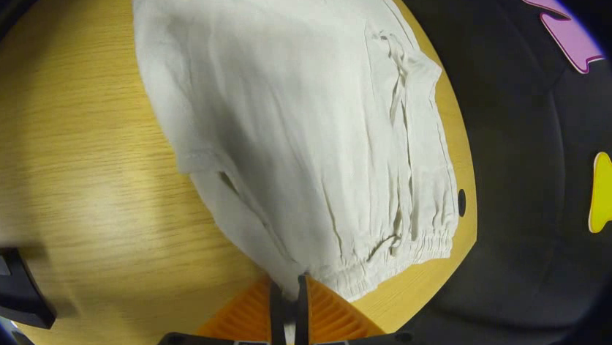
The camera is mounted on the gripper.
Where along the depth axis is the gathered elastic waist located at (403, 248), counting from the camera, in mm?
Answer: 192
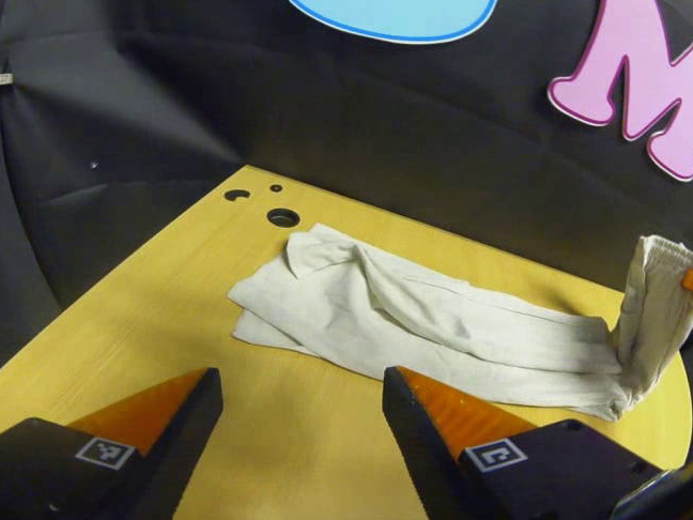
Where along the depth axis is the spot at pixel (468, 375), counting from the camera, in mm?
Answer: 363
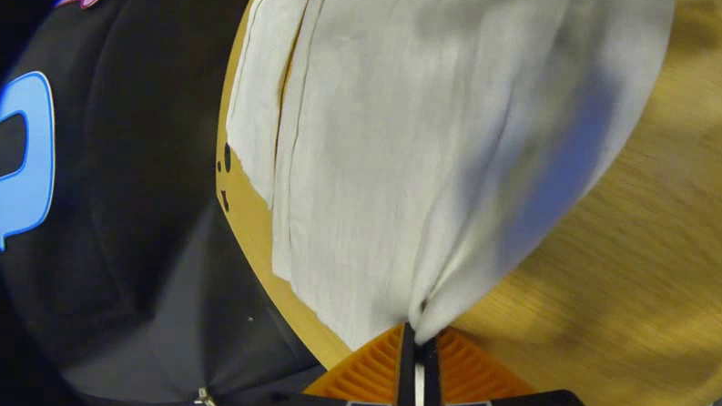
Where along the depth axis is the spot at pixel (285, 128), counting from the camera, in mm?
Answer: 217
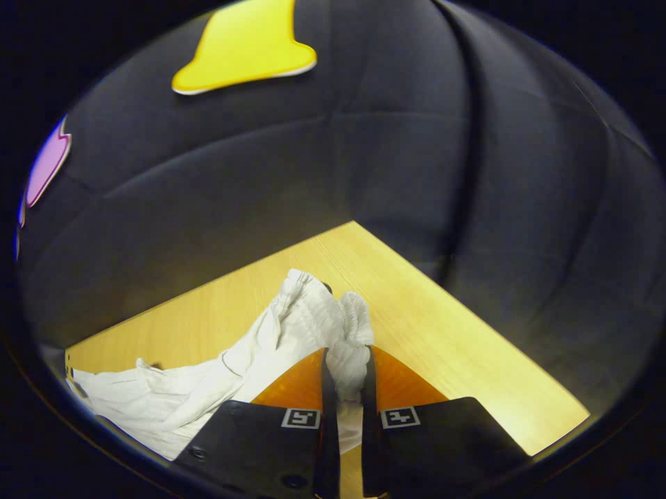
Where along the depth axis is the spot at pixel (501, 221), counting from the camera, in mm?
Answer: 273
